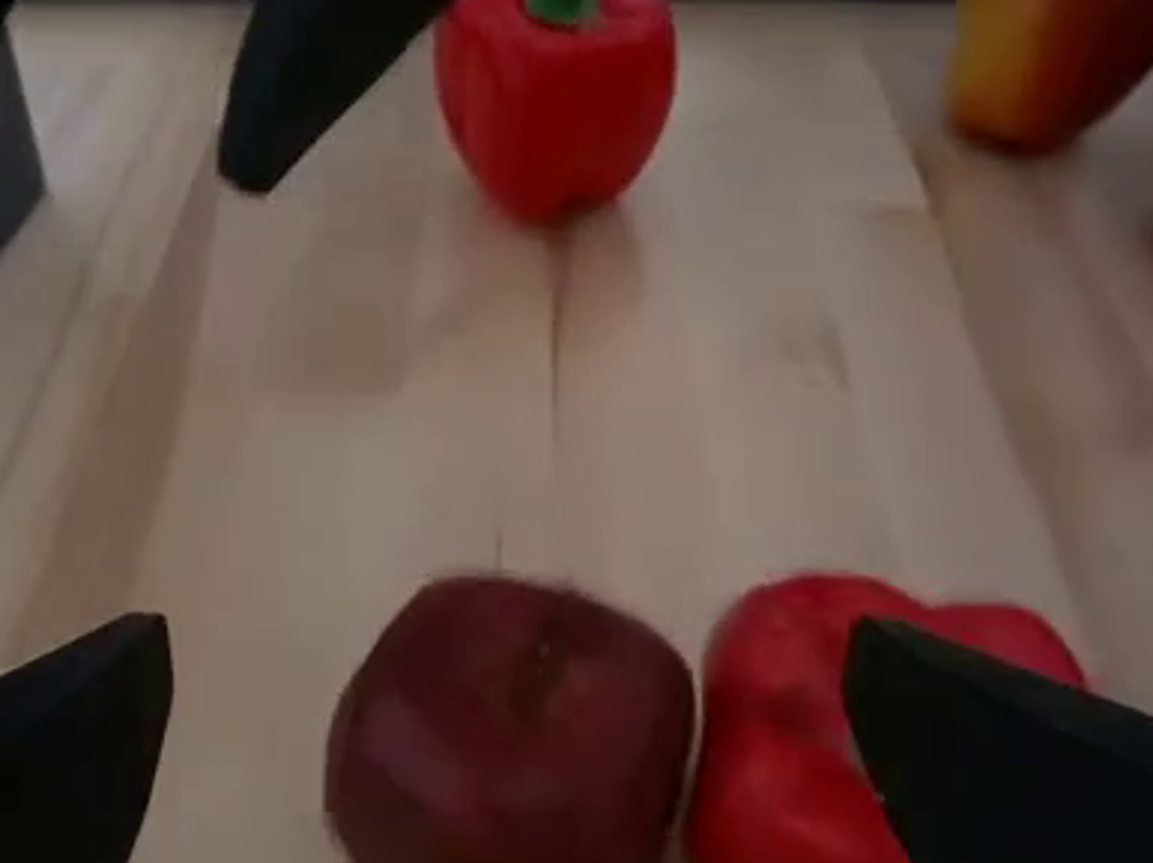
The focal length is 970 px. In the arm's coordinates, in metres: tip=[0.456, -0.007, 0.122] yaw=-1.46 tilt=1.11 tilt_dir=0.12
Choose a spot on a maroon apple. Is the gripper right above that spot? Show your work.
Maroon apple: at (512, 727)
Spot straight below the gripper: (513, 851)
Offset right in the picture ≈ 0.000 m
Offset up in the picture ≈ 0.018 m
Picture right, in the arm's axes = (cos(yaw), sin(yaw)) = (cos(-1.46), sin(-1.46)) = (0.111, -0.994)
Picture up, in the arm's axes = (-sin(yaw), cos(yaw)) = (0.994, 0.111)
Move = offset right × picture right + offset up × picture up = 0.000 × (0.111, -0.994) + 0.018 × (0.994, 0.111) = (0.018, 0.002) m
Goal = tip + move = (0.456, -0.007) + (0.018, 0.002) = (0.474, -0.005) m
Distance to move = √(0.018² + 0.002²) = 0.018 m
Lined up (within 0.02 m)? 0.018 < 0.02, so yes
